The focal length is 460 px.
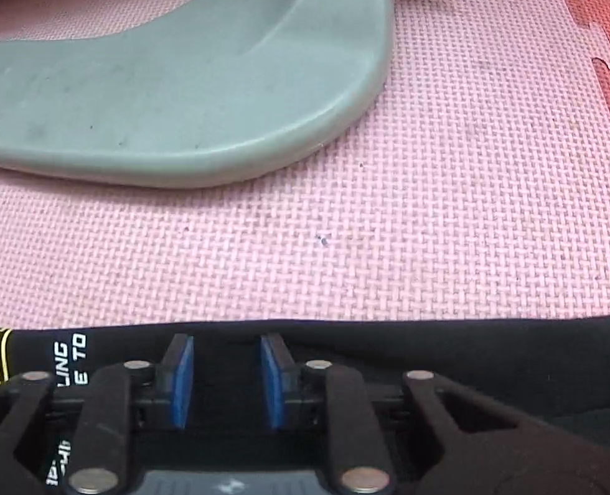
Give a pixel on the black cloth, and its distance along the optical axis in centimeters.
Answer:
(546, 378), 14.7 centimeters

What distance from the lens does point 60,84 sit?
233 mm

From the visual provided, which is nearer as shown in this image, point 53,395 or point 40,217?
point 53,395

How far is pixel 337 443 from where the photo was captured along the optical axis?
0.234 feet

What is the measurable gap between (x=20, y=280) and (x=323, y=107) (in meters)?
0.17

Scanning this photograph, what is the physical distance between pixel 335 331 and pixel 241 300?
55 millimetres

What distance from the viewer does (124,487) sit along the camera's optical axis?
0.06m

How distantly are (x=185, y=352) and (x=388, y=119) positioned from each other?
0.15 meters

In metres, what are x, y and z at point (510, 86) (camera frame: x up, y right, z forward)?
(0.085, 0.115, 0.227)

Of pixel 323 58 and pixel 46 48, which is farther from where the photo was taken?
pixel 46 48

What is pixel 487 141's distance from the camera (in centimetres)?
21.1

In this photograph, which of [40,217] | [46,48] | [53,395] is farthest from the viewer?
[46,48]

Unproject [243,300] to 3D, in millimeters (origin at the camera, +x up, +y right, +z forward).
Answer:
(-21, -24, 184)

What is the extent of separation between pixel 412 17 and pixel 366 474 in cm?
26.3

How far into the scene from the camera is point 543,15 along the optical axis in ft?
0.83

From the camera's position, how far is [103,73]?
23.2cm

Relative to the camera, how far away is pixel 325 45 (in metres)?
0.22

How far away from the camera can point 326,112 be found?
0.20 m
